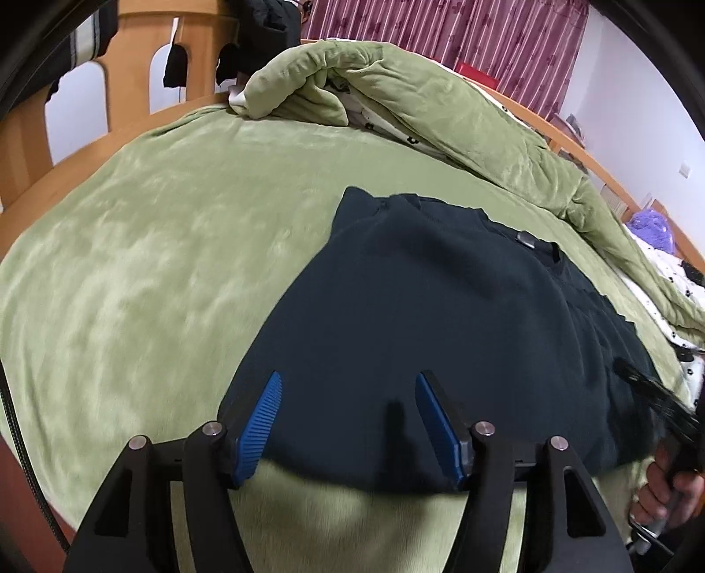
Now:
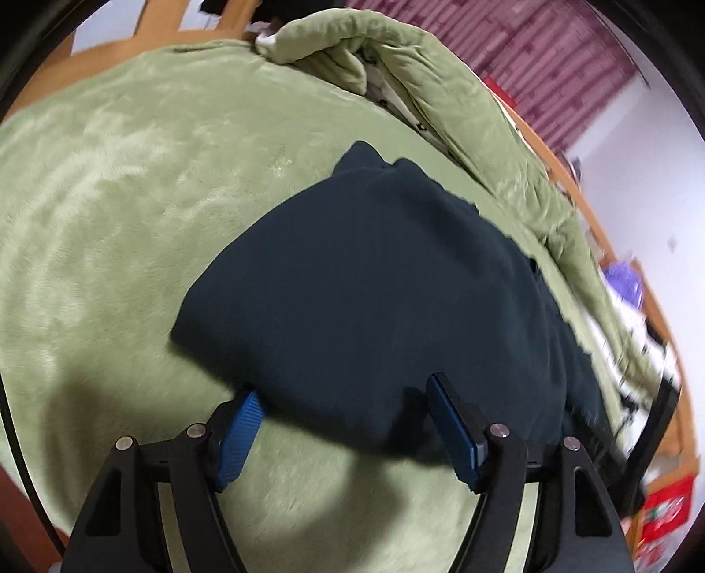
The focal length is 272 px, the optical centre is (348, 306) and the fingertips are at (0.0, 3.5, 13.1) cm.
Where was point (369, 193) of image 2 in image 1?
[368, 249]
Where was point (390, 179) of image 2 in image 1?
[384, 227]
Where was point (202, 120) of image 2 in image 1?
[196, 210]
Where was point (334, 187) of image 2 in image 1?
[334, 252]
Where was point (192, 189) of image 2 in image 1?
[204, 290]
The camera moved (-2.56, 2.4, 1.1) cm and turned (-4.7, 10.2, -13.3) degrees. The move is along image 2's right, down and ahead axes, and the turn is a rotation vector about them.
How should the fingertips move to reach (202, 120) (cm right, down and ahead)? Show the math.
Match in image 1: (196, 210)
Lens distortion: too large to triangulate
Estimated depth ~ 18.3 cm
Right of the camera ~ -13.9 cm
Down from the camera ~ -17.7 cm
From the fingertips = (right, down, depth) - fingertips = (-13.9, -17.7, 18.3) - (0.0, 3.5, 13.1) = (-13.9, -21.2, 5.2) cm
Between the fingers? no
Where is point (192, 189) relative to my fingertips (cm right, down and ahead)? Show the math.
Match in image 1: (204, 290)
Lens distortion: too large to triangulate
Estimated depth ~ 14.0 cm
Right of the camera ~ -9.9 cm
Down from the camera ~ -7.4 cm
From the fingertips = (right, down, depth) - fingertips = (-9.9, -7.4, 14.0) - (0.0, 3.5, 13.1) = (-9.9, -10.9, 0.9) cm
Between the fingers? no
